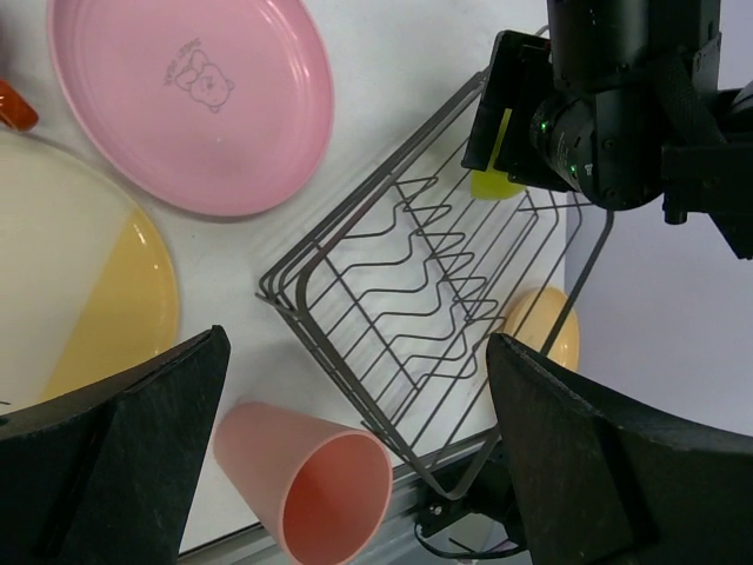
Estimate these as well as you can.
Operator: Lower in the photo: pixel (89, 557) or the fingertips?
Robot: pixel (89, 557)
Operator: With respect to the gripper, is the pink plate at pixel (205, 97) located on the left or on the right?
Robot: left
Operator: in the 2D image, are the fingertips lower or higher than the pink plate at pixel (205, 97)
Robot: lower
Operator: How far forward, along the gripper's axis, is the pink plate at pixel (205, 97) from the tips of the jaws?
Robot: roughly 241 millimetres
